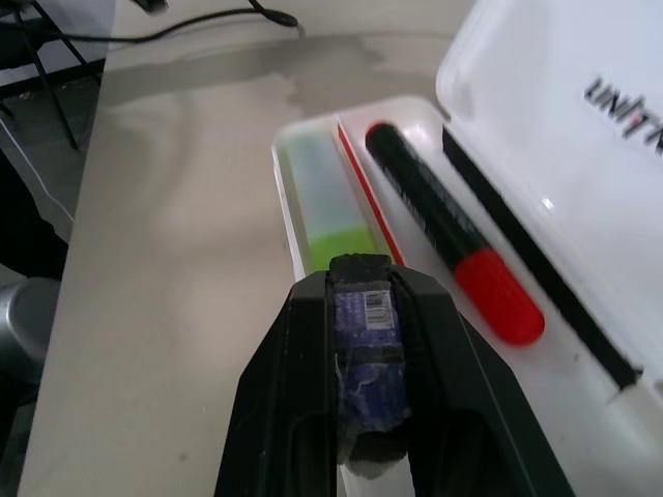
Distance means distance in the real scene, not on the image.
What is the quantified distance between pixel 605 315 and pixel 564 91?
0.090 meters

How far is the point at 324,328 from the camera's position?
68 millimetres

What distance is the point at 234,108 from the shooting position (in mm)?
288

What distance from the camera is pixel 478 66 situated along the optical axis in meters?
0.201

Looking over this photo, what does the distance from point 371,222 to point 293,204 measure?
0.137ft

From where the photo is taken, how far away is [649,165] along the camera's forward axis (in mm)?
136

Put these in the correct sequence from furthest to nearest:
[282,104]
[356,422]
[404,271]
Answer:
[282,104]
[404,271]
[356,422]

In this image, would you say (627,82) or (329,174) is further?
(329,174)

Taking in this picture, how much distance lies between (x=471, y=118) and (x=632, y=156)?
0.080m

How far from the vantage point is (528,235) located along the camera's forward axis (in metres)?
0.167

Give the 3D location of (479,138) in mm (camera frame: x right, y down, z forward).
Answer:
(76, -54, 200)

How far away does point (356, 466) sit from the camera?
0.070 m

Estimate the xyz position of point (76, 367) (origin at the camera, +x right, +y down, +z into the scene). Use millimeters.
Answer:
(-102, 50, 165)

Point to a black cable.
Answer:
[219,15]

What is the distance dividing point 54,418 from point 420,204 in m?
0.169

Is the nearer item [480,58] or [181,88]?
[480,58]

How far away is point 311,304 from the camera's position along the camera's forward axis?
0.244ft

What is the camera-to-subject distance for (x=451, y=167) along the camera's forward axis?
0.664 ft
